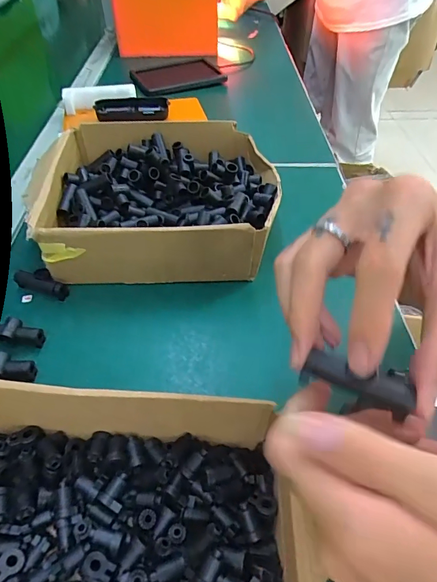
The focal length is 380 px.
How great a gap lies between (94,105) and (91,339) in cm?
41.7

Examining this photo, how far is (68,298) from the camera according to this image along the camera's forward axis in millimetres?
373

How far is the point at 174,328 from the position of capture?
13.86 inches

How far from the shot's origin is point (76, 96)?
0.599m

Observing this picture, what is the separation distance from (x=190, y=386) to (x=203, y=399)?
0.298 feet

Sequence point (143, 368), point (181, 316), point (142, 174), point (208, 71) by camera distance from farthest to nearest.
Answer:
point (208, 71)
point (142, 174)
point (181, 316)
point (143, 368)

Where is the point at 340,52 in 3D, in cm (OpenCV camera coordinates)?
(32.0, -62.7, 100.9)

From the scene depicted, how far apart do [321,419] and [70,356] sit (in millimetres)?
249

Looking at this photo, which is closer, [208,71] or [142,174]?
[142,174]

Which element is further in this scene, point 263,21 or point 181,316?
point 263,21

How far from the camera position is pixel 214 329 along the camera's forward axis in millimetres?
354

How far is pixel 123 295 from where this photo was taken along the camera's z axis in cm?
37.8

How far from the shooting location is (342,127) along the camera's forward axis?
1162mm

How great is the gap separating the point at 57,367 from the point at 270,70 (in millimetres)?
771

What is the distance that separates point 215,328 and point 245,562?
0.612 ft

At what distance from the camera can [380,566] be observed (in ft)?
0.424

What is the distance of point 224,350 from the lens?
1.112 ft

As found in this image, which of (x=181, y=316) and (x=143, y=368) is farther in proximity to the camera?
(x=181, y=316)

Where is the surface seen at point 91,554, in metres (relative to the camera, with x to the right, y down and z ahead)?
(-0.070, 0.145, 0.212)

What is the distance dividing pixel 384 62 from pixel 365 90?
0.276ft

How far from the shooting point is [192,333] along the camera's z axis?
349mm

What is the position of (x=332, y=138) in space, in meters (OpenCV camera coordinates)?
(0.354, -0.474, 1.195)

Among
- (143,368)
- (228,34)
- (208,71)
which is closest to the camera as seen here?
(143,368)
